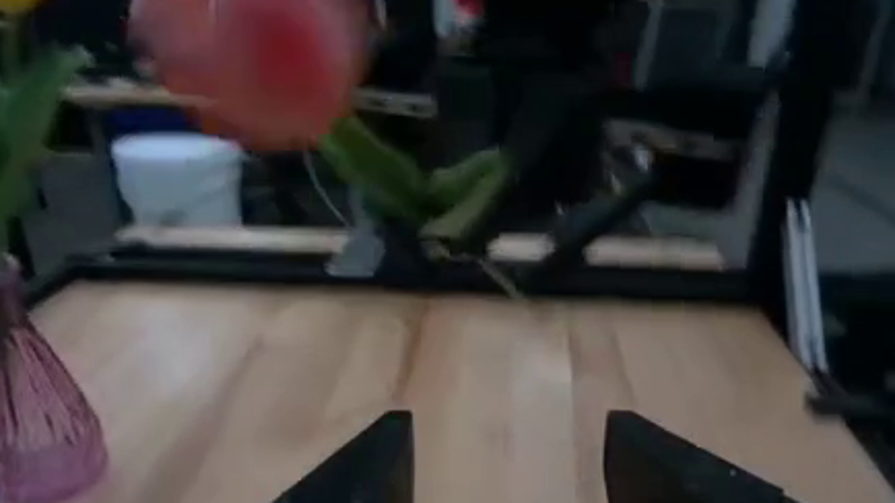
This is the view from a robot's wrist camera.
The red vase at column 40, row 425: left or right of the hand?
left
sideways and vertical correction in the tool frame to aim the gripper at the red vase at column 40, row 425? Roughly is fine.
Left 10 inches, then down 5 inches.
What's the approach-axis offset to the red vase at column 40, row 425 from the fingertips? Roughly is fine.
10 inches.
